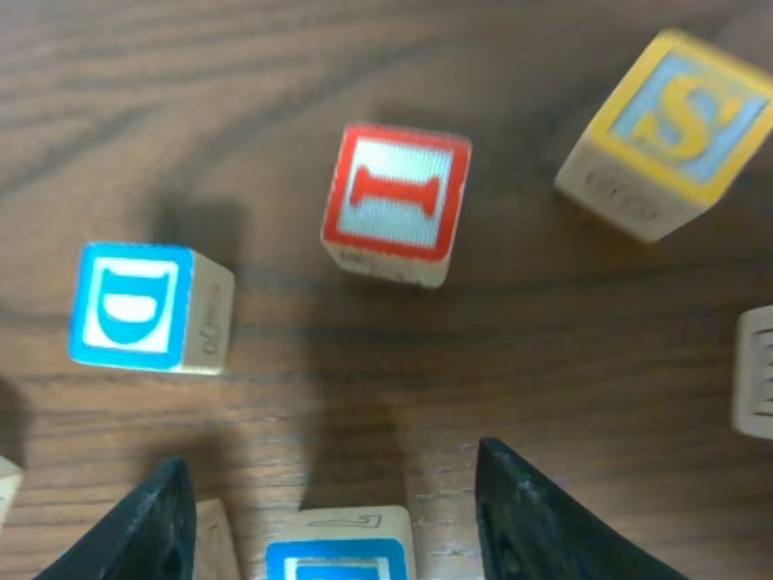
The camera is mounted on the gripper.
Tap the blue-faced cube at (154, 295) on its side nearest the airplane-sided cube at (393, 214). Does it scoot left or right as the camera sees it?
left

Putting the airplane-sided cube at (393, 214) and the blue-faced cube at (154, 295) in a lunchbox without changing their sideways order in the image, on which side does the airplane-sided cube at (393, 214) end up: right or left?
right

